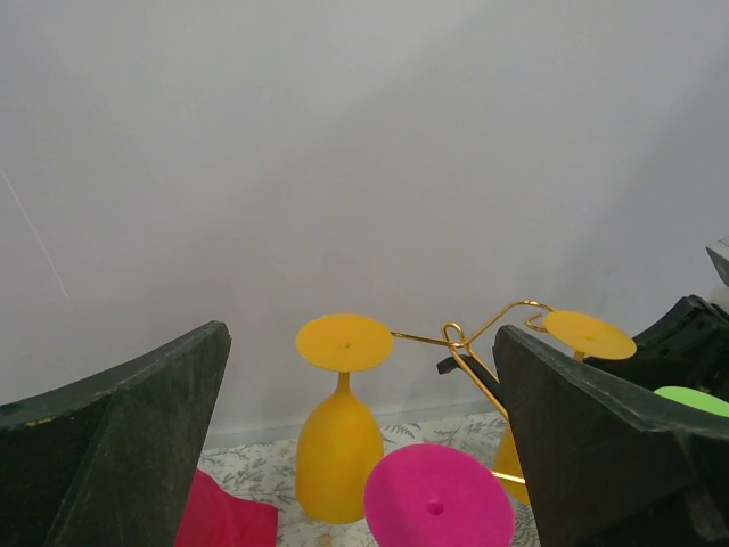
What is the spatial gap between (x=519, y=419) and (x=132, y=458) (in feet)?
0.326

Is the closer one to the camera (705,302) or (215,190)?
(705,302)

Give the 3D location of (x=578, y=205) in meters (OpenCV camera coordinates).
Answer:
(0.274, -0.096, 0.572)

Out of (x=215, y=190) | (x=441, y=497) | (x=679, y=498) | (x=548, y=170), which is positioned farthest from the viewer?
(x=548, y=170)

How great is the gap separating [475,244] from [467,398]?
272mm

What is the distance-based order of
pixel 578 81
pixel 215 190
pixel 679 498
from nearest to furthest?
pixel 679 498
pixel 215 190
pixel 578 81

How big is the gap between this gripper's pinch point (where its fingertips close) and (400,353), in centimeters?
48.9

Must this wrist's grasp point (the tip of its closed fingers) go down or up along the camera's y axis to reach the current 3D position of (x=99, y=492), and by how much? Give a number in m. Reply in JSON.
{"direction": "down", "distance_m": 0.020}

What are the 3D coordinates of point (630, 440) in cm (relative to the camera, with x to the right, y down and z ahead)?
(4.5, 2.7, 7.4)

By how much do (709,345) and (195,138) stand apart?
1.586 ft

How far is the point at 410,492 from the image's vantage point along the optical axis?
0.225 metres

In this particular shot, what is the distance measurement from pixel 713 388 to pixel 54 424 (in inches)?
16.89

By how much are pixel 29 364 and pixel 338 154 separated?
1.416 ft

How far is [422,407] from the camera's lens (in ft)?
2.242

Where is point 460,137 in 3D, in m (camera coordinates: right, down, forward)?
(0.104, -0.158, 0.491)

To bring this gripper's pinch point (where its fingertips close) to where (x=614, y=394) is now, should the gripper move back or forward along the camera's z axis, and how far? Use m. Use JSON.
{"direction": "back", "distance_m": 0.062}

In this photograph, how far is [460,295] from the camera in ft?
1.968

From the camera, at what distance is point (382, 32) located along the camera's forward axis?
0.425 meters

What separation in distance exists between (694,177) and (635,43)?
21.7 cm

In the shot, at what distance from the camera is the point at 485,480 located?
0.233 meters

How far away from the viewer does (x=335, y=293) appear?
1.816 ft

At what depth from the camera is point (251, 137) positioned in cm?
44.0

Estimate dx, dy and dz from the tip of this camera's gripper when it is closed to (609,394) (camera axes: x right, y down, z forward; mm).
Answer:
(52, 4, -62)

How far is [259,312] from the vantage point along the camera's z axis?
54.2cm

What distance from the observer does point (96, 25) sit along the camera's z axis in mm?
370

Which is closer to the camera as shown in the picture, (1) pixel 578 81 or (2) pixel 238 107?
(2) pixel 238 107
